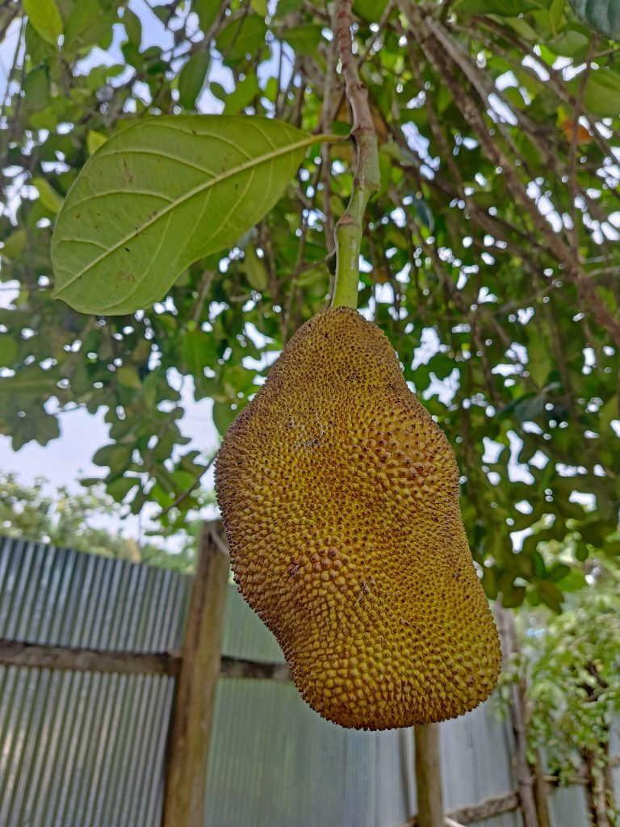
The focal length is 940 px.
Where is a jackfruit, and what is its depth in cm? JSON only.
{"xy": [354, 532], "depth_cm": 70.2}
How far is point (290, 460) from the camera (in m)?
0.729
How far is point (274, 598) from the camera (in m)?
0.699
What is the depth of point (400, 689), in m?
0.642
